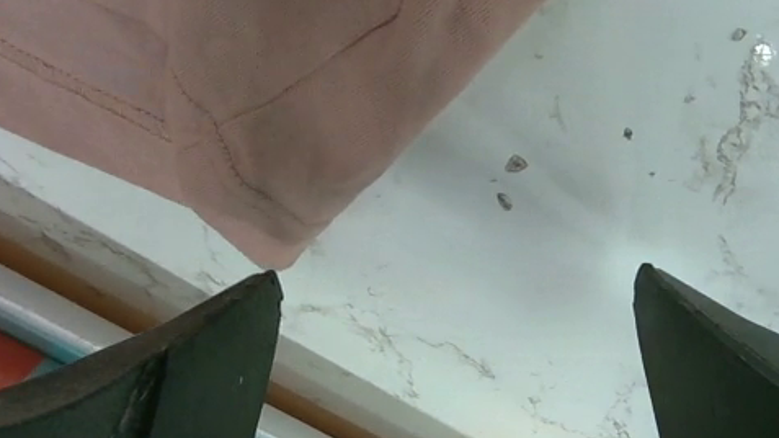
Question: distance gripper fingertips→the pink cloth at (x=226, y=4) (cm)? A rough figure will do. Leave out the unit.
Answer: 8

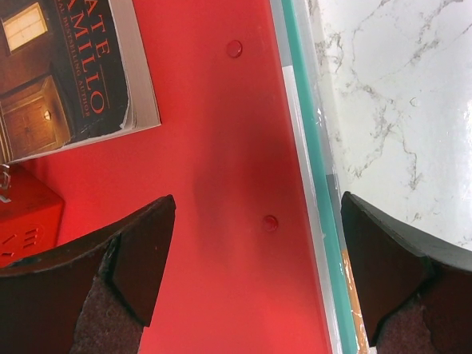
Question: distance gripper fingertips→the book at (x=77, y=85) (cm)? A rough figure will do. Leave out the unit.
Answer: 12

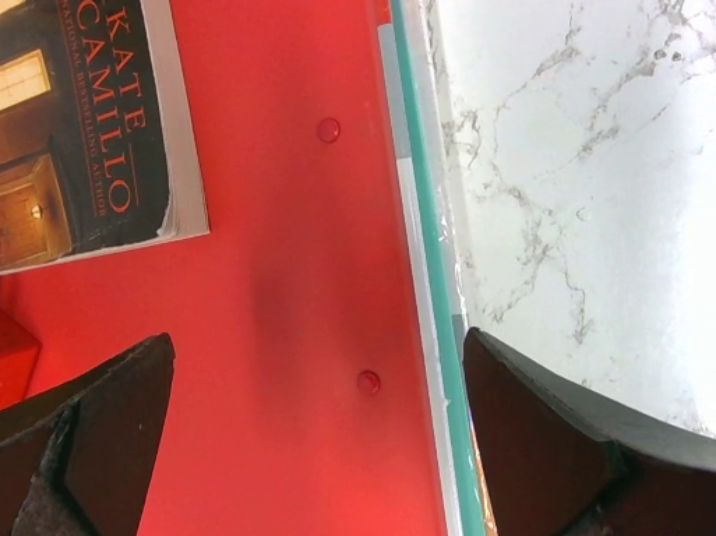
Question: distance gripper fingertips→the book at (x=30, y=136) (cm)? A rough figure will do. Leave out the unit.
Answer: 16

